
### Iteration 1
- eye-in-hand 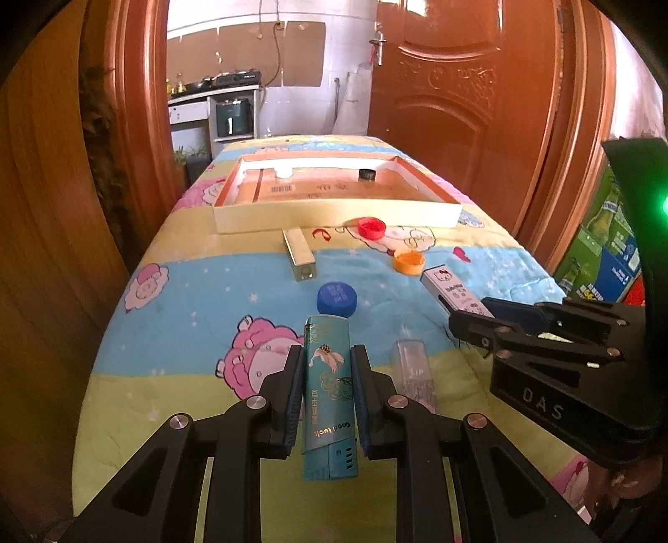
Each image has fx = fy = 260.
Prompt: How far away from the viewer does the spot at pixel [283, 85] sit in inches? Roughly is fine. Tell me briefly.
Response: Roughly 65 inches from the viewpoint.

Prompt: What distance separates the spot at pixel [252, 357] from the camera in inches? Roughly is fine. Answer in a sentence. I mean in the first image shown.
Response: I'd estimate 6 inches.


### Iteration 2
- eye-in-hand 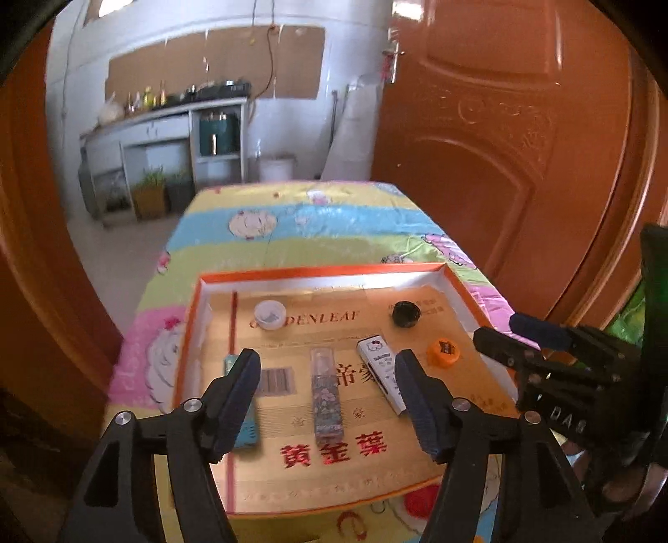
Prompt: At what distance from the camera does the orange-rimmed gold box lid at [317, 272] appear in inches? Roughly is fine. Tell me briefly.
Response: Roughly 11 inches from the viewpoint.

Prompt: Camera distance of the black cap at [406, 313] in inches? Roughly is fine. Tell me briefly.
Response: 10 inches.

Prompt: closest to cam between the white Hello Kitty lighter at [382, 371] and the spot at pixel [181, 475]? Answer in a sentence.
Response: That's the spot at pixel [181, 475].

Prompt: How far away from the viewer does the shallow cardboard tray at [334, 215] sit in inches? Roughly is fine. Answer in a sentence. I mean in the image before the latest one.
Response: The camera is 11 inches from the shallow cardboard tray at [334, 215].

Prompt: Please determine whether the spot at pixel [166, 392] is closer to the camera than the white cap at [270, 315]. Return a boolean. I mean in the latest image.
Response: true


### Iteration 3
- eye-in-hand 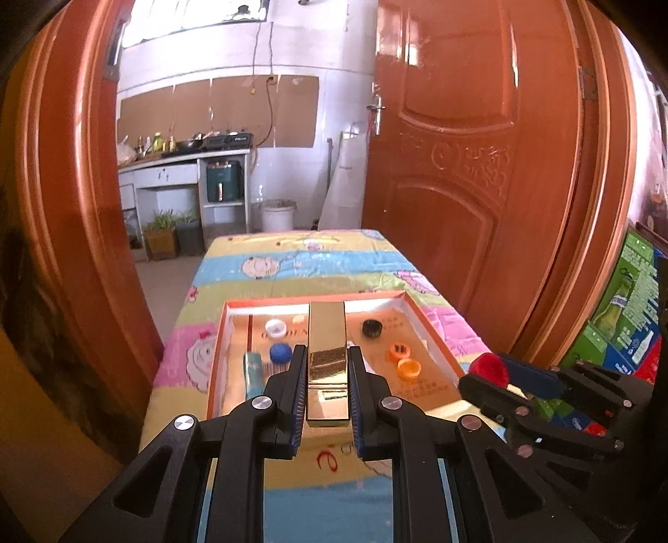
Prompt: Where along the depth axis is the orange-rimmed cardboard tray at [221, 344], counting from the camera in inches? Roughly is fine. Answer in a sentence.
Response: It's roughly 12 inches from the lens.

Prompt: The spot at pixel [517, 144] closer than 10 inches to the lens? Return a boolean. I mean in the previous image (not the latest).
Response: false

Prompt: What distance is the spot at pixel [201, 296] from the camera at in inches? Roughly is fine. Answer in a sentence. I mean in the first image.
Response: It's roughly 8 inches from the lens.

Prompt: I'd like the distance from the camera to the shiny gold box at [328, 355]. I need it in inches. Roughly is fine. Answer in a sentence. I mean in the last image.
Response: I'd estimate 4 inches.

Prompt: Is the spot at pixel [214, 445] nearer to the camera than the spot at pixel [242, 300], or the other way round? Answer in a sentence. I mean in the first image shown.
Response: The closer one is the spot at pixel [214, 445].

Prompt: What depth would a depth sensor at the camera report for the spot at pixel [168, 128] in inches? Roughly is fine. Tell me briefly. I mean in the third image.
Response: Depth: 60 inches.

